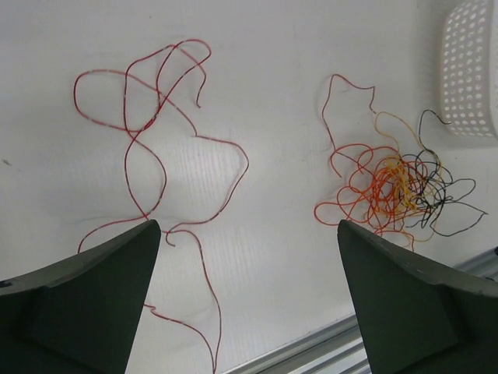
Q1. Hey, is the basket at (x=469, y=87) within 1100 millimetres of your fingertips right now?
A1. Yep

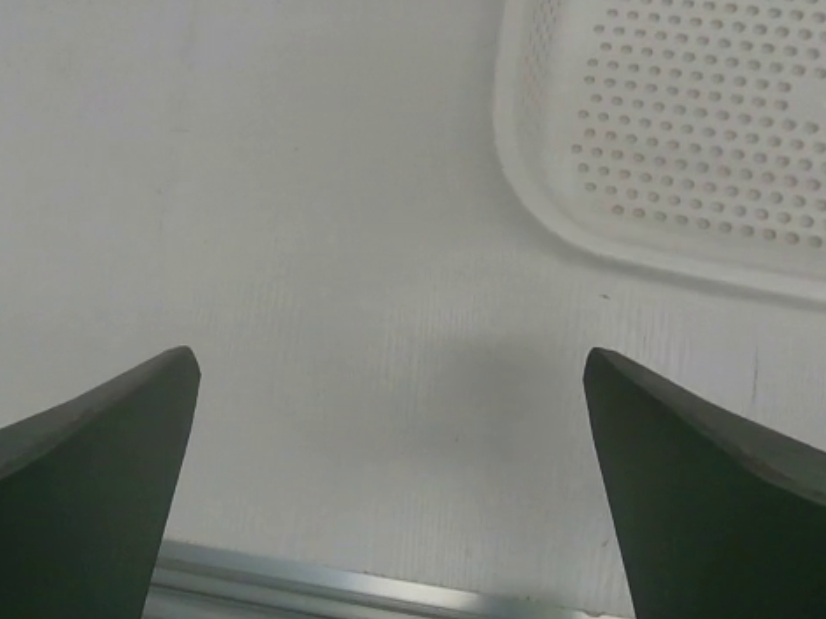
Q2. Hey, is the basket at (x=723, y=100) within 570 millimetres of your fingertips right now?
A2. Yep

